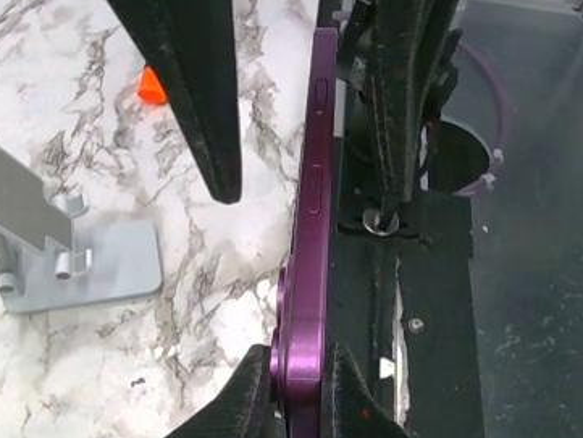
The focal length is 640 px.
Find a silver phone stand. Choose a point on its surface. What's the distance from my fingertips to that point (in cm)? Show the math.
Where the fingertips would meet: at (302, 359), depth ≈ 14.9 cm
Silver phone stand: at (55, 264), depth ≈ 41.9 cm
Forward = object depth - fingertip depth = 41.9 - 14.9 = 27.0 cm
Right of the fingertips ≈ -17.7 cm
Down from the fingertips ≈ -2.9 cm
Distance = √(forward² + right² + down²) = √(27.0² + (-17.7)² + (-2.9)²) = 32.4 cm
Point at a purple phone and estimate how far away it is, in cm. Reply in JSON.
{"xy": [299, 340], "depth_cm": 12.4}
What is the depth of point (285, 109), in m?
0.596
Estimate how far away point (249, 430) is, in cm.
9.3
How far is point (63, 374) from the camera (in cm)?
42.7
